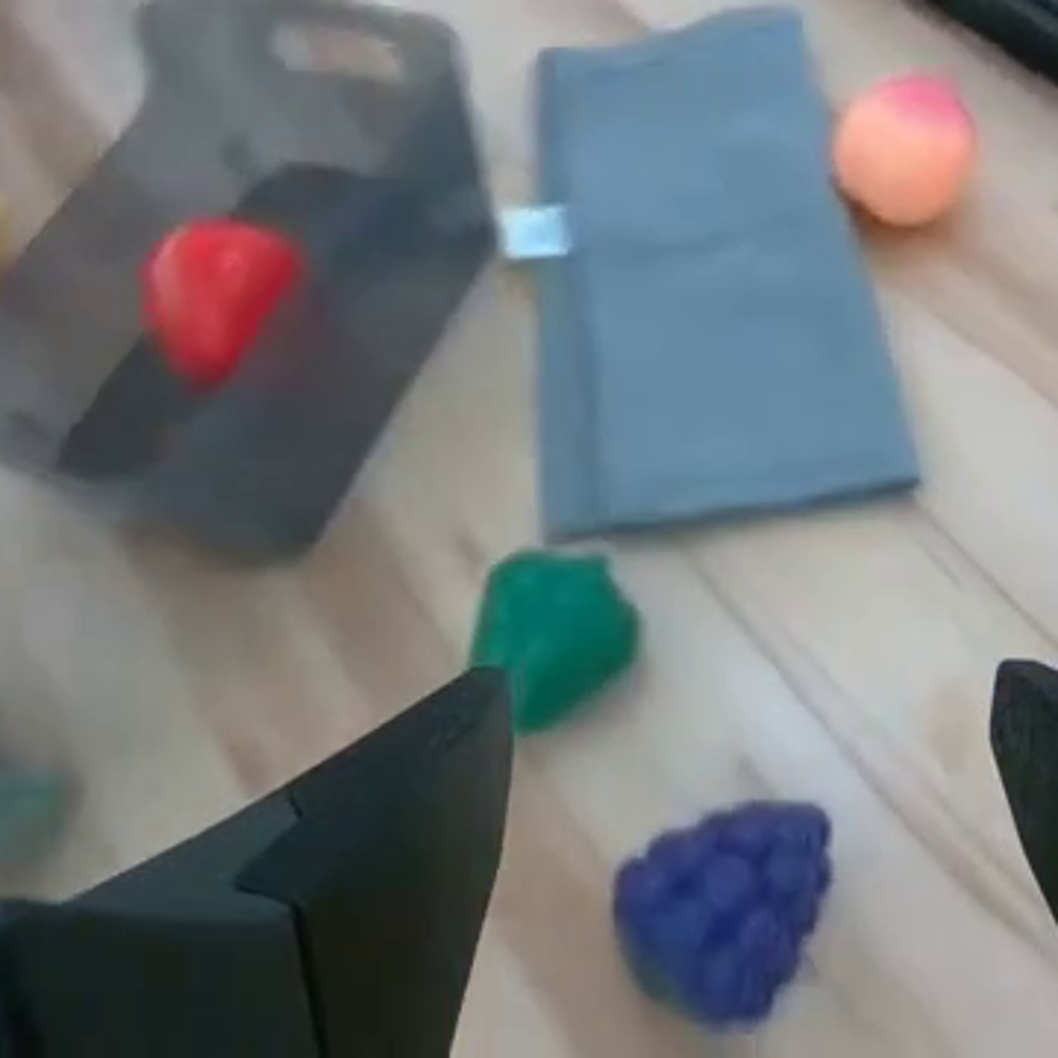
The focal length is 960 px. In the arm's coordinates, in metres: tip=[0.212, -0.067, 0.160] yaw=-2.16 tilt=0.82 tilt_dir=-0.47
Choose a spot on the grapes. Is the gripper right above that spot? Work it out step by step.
Grapes: at (724, 903)
Going straight down, the gripper lands at: (776, 859)
Error right in the picture ~ -0.013 m
Error up in the picture ~ -0.011 m
Picture right, in the arm's axes = (cos(yaw), sin(yaw)) = (cos(-2.16), sin(-2.16)) = (-0.556, -0.831)
Picture up, in the arm's axes = (-sin(yaw), cos(yaw)) = (0.831, -0.556)
Move = error right * picture right + error up * picture up = -0.013 * (-0.556, -0.831) + (-0.011) * (0.831, -0.556) = (-0.002, 0.017) m
Goal = tip + move = (0.212, -0.067) + (-0.002, 0.017) = (0.210, -0.050) m
Distance to move = sqrt((-0.002)**2 + 0.017**2) = 0.017 m
Lined up (within 0.02 m)? 0.017 < 0.02, so yes
